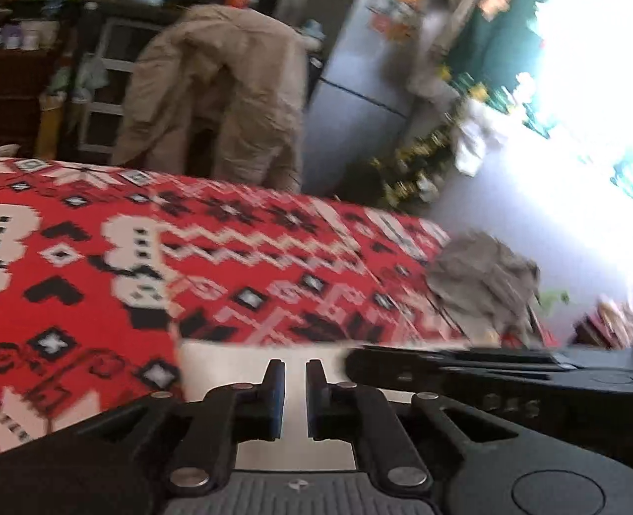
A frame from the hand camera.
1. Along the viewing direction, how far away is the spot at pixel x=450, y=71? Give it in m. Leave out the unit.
1.273
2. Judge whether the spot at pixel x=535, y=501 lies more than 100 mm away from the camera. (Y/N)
N
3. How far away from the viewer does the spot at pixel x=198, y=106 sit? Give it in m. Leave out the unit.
0.959
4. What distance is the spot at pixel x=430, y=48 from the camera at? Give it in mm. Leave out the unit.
1347
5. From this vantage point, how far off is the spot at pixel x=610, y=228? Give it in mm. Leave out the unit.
900
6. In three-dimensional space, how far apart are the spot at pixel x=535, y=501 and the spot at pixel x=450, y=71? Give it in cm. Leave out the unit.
154.2
